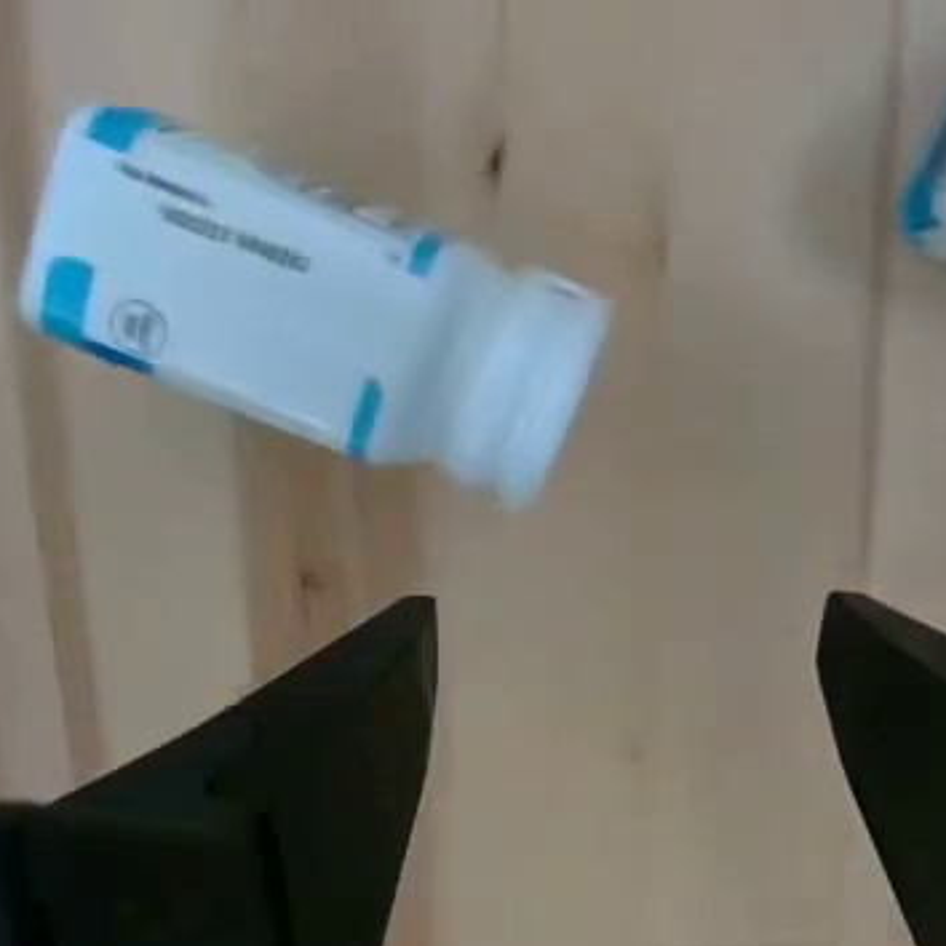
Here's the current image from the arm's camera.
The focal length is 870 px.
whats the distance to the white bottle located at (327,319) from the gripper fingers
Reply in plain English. From the end effector fingertips to the white bottle located at (327,319) it is 6.4 centimeters.
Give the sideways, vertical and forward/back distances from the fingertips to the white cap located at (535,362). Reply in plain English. The three-part move needed to put the fingertips on the white cap located at (535,362) is 1.4 centimeters to the left, 2.6 centimeters up and 3.8 centimeters forward.
